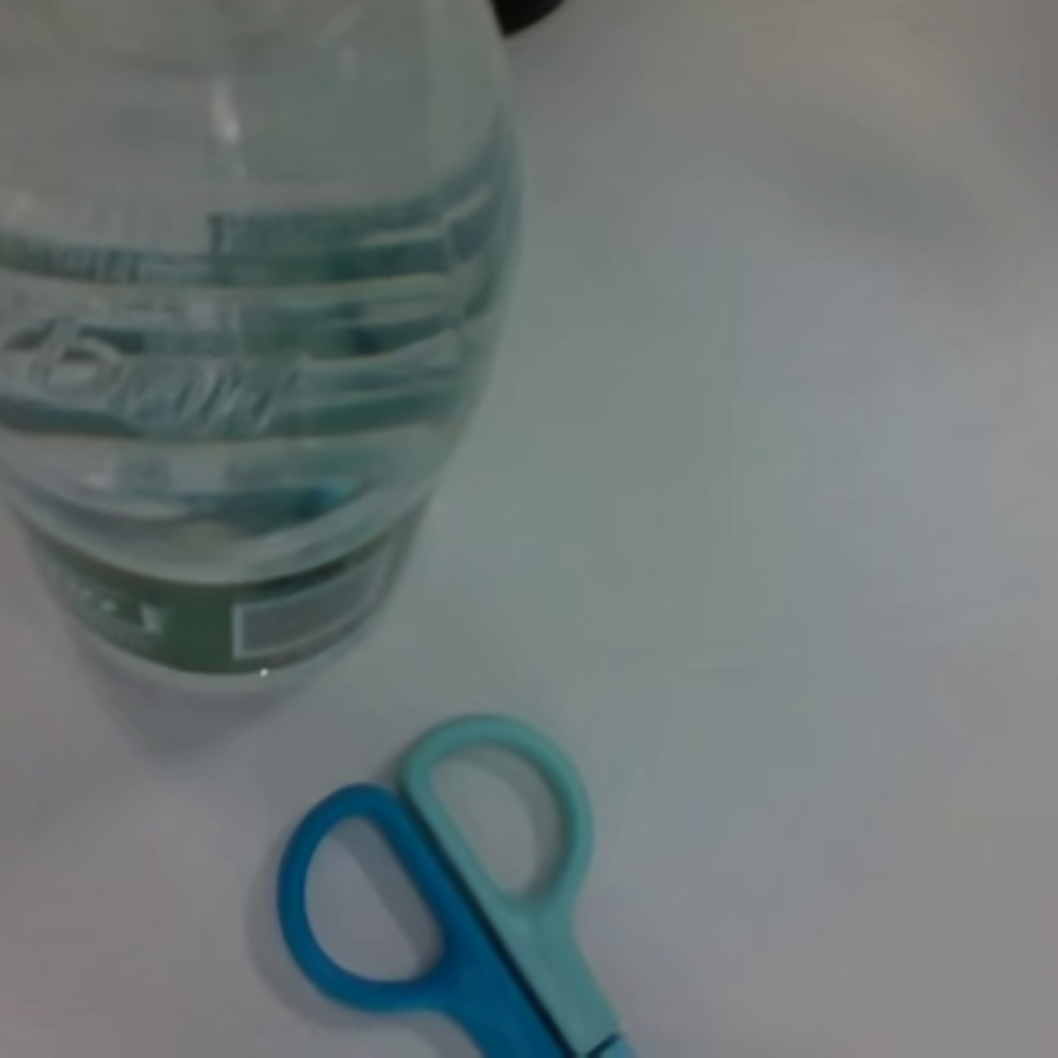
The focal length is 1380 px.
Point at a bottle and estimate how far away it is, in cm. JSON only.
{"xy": [202, 207], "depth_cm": 10.8}
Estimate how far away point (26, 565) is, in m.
0.229
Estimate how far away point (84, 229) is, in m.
0.108
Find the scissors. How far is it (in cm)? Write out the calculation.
Location: (510, 977)
Opposite edges: (284, 934), (581, 882)
Apparent size = sqrt((581 - 284)^2 + (934 - 882)^2) = 302 px
Physical size ≈ 4.8 cm
Distance = focal length * physical size / apparent size = 1380 * 4.8 / 302 = 21.9 cm
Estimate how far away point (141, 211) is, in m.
0.107
